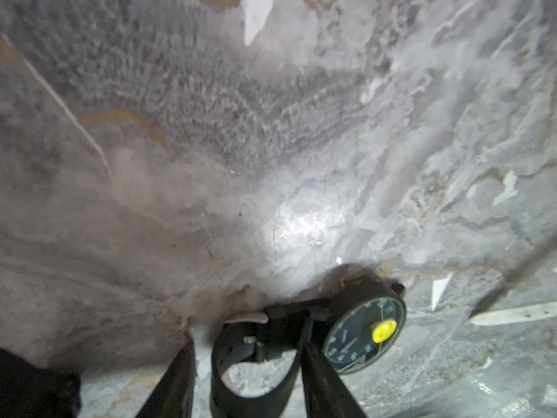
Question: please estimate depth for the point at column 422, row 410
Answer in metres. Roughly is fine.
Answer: Looks like 0.17 metres.

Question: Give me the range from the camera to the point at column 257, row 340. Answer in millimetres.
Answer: It's 93 millimetres away.

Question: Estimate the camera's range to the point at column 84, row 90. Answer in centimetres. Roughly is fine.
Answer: 5 centimetres.

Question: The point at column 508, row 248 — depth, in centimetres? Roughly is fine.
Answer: Depth: 13 centimetres.

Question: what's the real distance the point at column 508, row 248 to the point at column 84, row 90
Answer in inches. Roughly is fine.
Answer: Close to 7 inches.

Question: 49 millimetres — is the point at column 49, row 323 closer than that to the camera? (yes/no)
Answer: No.

